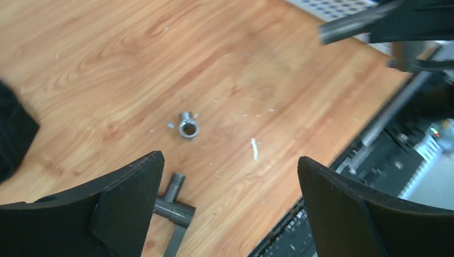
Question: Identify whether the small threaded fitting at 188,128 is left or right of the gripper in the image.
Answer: Left, judging by the image.

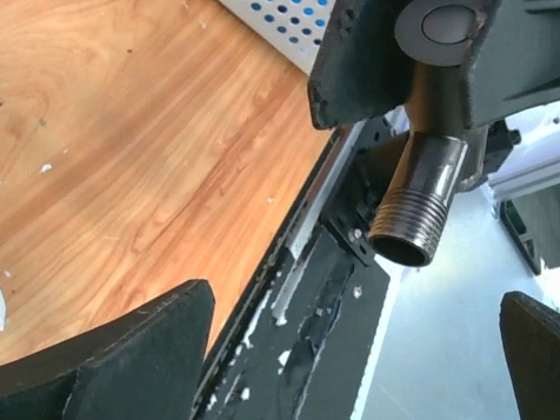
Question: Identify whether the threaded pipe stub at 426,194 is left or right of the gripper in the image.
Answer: Right, judging by the image.

